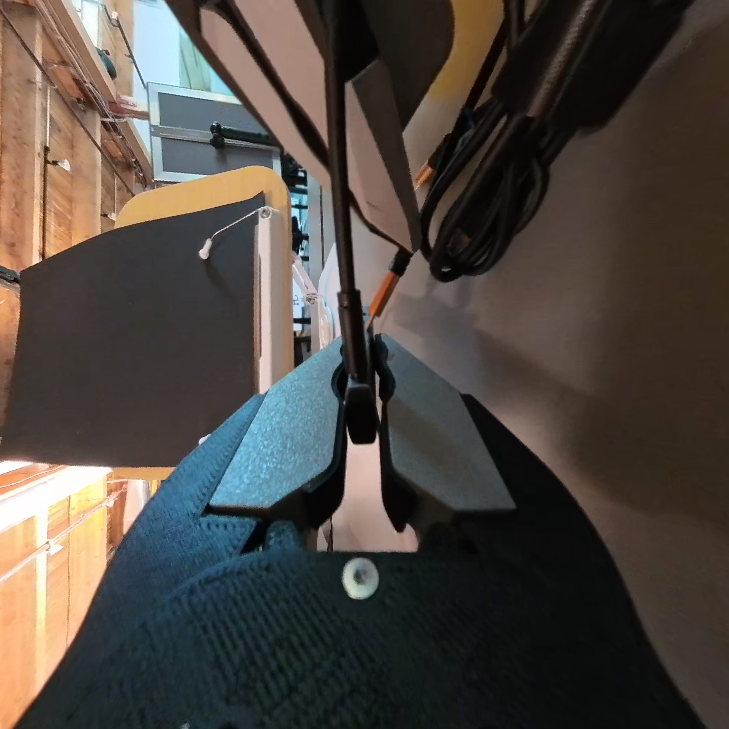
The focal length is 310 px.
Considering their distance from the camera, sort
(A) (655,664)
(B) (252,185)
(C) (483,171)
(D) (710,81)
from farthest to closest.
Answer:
(B) (252,185) > (C) (483,171) > (D) (710,81) > (A) (655,664)

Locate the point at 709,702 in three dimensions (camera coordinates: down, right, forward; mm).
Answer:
(74, 76, 67)

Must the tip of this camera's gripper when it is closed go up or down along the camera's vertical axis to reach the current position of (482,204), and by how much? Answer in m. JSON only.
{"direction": "up", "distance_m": 0.046}

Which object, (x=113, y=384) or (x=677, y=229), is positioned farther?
(x=113, y=384)

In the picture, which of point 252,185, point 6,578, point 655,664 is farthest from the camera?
point 6,578

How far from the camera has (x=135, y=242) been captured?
1.220ft

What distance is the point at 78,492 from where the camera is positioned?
13.227ft

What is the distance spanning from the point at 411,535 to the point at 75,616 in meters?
6.111

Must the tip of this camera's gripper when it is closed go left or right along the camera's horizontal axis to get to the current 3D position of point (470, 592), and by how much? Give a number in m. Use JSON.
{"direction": "right", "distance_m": 0.017}

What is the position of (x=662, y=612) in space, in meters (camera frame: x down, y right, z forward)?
(0.061, 0.073, 0.075)

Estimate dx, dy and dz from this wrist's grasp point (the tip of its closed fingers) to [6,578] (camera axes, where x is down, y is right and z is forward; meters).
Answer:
(1.887, -3.137, 2.529)

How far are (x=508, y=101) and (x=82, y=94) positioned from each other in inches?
278.45

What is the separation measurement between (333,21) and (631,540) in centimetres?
14.8

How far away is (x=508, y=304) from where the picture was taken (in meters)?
0.121

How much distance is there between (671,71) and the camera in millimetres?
71

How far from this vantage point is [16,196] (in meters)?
3.226

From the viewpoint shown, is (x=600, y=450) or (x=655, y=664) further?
(x=600, y=450)

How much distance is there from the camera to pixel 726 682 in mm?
65

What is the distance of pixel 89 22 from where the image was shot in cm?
429.1

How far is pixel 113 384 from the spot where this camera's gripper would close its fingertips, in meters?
0.362

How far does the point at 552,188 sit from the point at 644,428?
79 millimetres

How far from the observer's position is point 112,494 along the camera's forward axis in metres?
4.272

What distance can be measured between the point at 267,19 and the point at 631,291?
0.118m

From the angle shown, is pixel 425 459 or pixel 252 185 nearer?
pixel 425 459

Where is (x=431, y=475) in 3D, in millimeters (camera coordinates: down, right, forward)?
(26, 15, 71)

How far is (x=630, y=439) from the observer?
81 mm

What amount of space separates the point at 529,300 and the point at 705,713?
11.0cm
